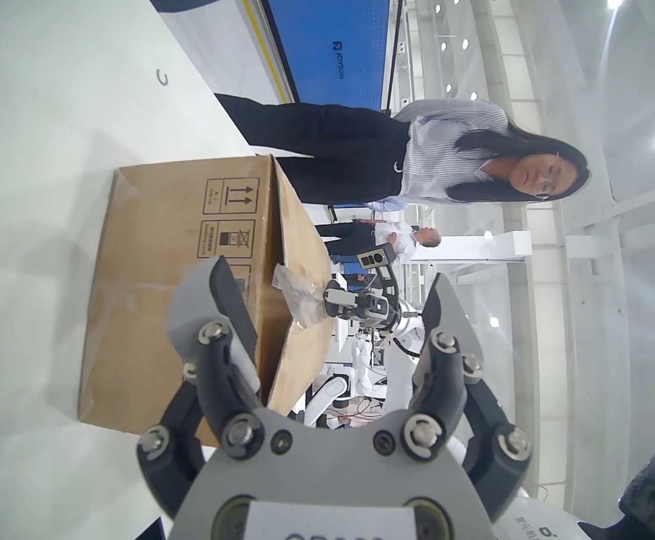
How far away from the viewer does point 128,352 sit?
0.184m

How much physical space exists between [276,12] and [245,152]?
223.4 cm

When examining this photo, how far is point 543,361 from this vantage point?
405.2cm

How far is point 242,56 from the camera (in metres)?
1.629

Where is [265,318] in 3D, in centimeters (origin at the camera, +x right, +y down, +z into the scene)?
(-5.6, 3.9, 19.5)

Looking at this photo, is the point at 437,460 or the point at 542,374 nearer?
the point at 437,460

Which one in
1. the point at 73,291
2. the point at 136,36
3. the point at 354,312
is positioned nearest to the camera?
the point at 73,291

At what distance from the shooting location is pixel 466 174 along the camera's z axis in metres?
0.877

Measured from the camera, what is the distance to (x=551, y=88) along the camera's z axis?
4020 millimetres

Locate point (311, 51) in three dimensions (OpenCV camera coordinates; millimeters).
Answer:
(-213, -1961, 2109)

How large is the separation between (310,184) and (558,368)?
5430 millimetres

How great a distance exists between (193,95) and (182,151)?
93 mm

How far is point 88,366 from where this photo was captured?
0.186 m

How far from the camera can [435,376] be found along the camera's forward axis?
0.074 m

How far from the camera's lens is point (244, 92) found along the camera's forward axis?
1.687 m

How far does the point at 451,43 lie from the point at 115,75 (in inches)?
286.00

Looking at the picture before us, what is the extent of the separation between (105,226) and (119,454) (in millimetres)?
226

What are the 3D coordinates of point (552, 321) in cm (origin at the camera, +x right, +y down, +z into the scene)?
(383.0, 92.1, 412.2)

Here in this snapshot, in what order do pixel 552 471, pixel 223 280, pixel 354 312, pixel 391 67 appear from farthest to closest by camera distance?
1. pixel 552 471
2. pixel 391 67
3. pixel 354 312
4. pixel 223 280

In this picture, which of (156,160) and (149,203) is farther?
(156,160)

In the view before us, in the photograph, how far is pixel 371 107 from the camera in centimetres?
269.4

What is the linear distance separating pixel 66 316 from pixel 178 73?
0.319 meters
